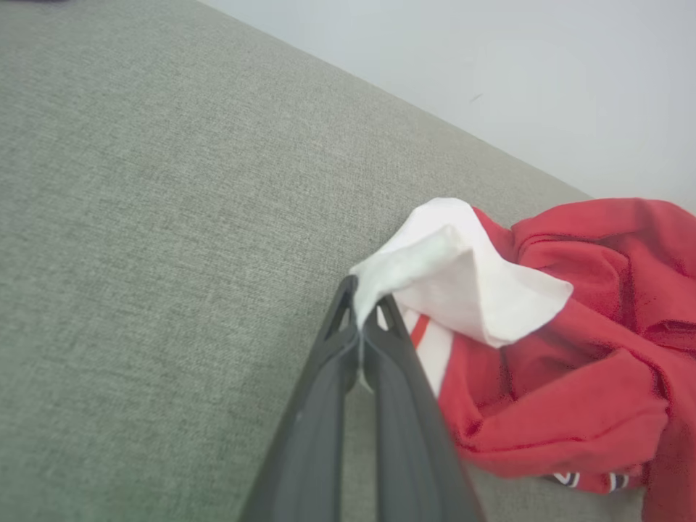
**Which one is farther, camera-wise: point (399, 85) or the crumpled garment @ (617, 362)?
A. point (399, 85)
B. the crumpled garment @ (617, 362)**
A

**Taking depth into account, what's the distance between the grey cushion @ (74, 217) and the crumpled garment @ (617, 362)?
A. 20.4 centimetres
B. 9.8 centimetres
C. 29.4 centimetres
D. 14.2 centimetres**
A

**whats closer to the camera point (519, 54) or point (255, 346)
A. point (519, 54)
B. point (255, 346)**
B

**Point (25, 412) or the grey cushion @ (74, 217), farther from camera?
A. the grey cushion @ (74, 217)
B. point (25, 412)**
A

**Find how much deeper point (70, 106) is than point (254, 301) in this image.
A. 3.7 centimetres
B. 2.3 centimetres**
B

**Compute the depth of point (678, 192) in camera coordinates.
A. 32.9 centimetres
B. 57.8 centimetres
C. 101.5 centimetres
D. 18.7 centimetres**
B

